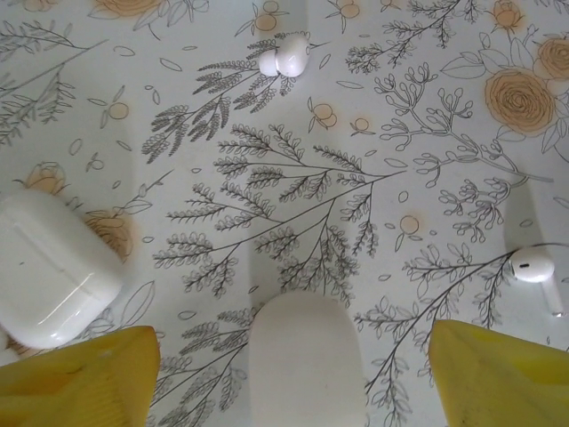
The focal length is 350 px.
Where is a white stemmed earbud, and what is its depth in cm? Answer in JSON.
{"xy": [287, 60], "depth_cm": 16.6}
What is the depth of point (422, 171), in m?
0.170
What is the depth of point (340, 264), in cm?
15.5
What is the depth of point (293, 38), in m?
0.167
